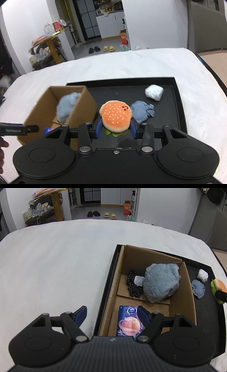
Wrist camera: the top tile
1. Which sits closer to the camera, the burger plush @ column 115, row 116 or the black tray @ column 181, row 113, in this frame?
I'd say the burger plush.
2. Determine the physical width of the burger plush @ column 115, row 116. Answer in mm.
Just about 38 mm.
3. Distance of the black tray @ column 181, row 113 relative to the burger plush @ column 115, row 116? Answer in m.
About 0.165 m, straight-line.
